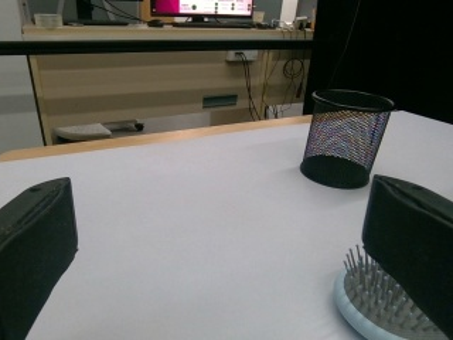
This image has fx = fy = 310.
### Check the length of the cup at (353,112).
125 mm

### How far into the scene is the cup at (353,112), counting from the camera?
320 mm

